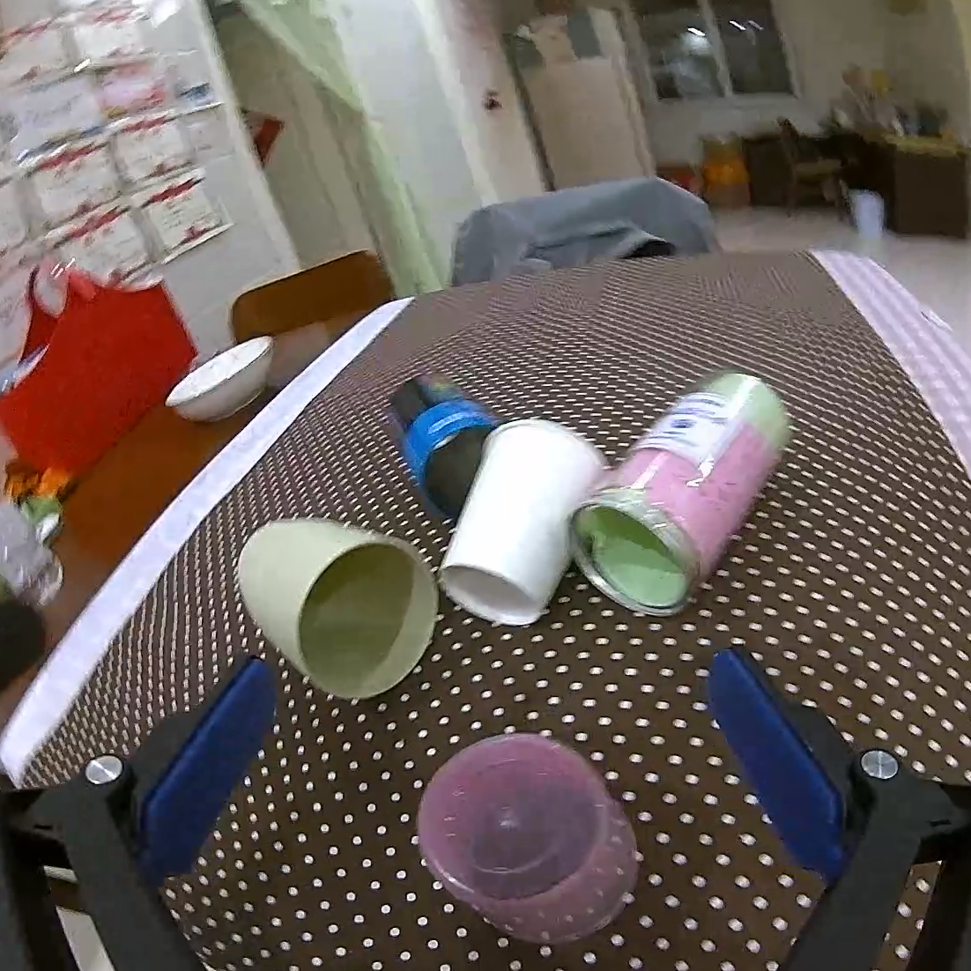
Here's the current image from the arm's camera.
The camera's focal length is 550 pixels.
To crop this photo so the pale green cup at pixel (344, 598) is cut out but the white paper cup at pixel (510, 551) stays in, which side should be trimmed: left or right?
left
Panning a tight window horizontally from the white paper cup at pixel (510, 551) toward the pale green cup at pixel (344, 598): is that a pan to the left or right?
left
